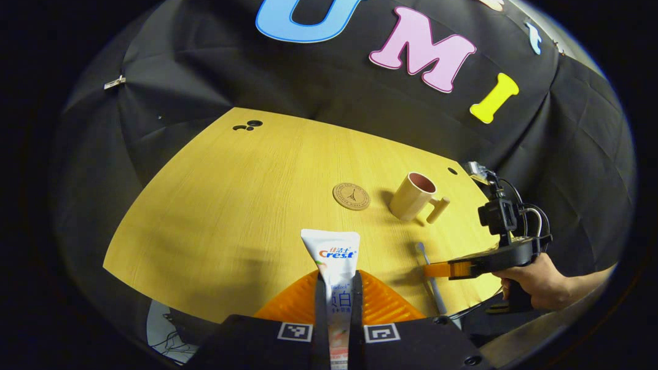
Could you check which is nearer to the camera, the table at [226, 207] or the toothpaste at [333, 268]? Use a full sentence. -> Comparing how far the table at [226, 207] and the toothpaste at [333, 268] are from the camera, the nearer is the toothpaste.
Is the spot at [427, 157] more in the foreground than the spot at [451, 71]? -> nope
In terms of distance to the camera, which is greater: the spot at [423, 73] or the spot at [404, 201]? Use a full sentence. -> For the spot at [423, 73] versus the spot at [404, 201], the deeper object is the spot at [423, 73].
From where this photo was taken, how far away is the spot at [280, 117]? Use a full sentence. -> From the viewpoint of this photo, the spot at [280, 117] is 0.714 meters away.
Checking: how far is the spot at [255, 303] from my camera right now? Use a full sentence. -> The range from the camera to the spot at [255, 303] is 0.215 meters.
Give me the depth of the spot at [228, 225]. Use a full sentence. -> From the lens, the spot at [228, 225] is about 0.306 meters away.
